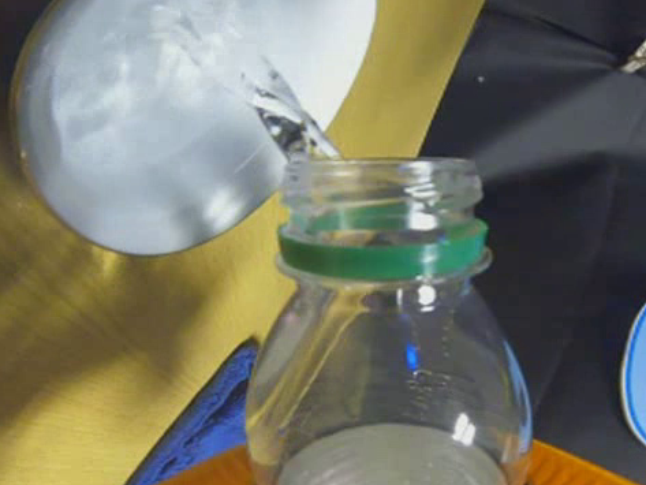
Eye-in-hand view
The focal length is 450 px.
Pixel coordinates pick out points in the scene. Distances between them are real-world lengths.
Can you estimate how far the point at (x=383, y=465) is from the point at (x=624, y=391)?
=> 42.6 centimetres
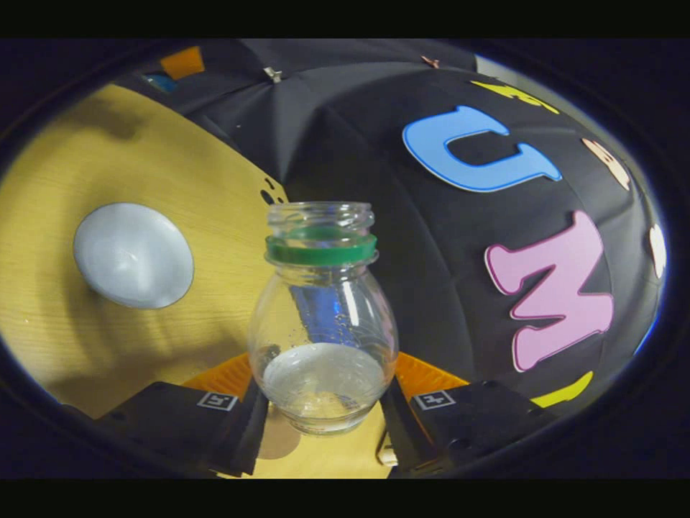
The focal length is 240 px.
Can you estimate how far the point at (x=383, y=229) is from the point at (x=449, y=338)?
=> 28.4 centimetres
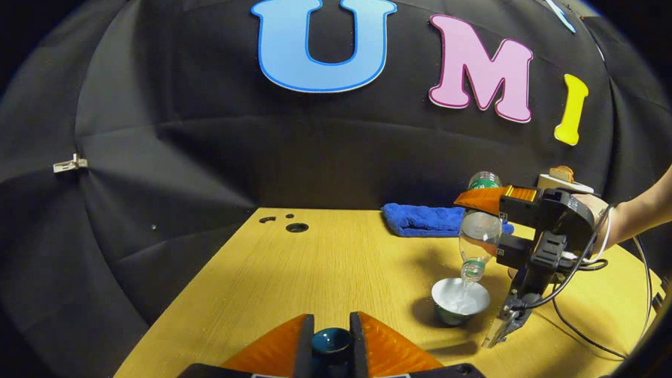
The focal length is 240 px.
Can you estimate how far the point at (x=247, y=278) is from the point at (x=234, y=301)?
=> 6.5 centimetres
